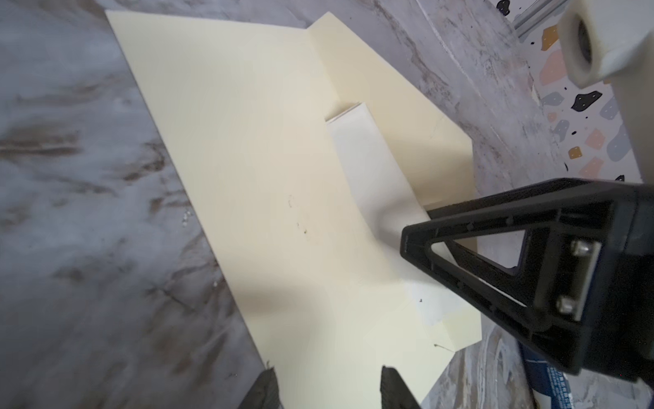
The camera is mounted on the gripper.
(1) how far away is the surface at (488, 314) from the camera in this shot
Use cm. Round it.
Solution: 12 cm
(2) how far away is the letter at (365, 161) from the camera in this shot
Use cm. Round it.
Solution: 18 cm
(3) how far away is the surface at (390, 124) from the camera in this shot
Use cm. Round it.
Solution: 18 cm
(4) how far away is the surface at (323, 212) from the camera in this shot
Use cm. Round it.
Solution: 15 cm
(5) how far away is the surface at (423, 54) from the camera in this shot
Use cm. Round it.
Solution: 30 cm
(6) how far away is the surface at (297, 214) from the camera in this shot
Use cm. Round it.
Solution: 14 cm
